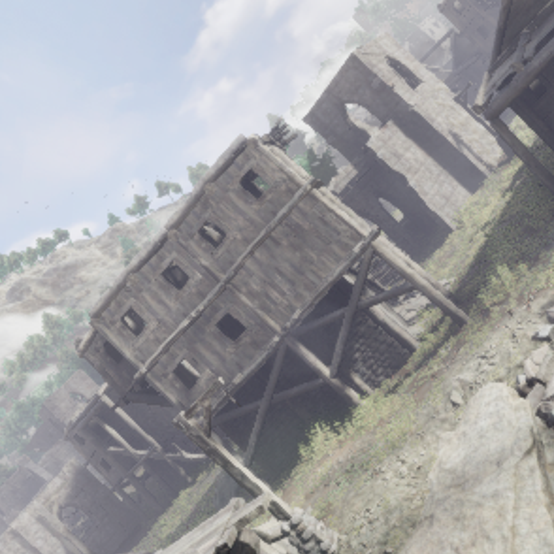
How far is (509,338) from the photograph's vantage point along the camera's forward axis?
1643 cm

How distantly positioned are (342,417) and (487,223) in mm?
12700

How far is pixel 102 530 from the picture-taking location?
50.8 meters

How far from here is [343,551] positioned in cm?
1395

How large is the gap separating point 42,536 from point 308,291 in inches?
1518

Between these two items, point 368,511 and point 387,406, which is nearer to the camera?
point 368,511

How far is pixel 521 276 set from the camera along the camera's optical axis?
1909 centimetres

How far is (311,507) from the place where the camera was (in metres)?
18.1

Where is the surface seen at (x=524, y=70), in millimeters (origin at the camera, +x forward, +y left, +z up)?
(19630, -8480, 7057)

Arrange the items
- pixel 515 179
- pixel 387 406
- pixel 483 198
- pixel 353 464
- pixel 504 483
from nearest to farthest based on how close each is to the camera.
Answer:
pixel 504 483
pixel 353 464
pixel 387 406
pixel 515 179
pixel 483 198

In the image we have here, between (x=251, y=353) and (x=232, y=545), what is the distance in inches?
483

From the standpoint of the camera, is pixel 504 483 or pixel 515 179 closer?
pixel 504 483

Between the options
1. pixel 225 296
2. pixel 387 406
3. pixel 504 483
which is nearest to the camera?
pixel 504 483

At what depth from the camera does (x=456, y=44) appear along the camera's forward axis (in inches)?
2035

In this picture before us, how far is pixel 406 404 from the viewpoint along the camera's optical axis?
772 inches

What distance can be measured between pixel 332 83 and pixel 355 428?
2446cm

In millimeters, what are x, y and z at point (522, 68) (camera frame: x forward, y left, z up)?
(19616, -8409, 7116)

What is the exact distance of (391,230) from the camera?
3575 cm

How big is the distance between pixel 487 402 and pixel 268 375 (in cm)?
1127

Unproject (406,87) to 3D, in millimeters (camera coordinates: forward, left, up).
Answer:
(37037, -8250, 12050)

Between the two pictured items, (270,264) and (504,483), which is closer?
(504,483)

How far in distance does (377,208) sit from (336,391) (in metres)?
17.2

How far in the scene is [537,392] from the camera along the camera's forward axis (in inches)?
538
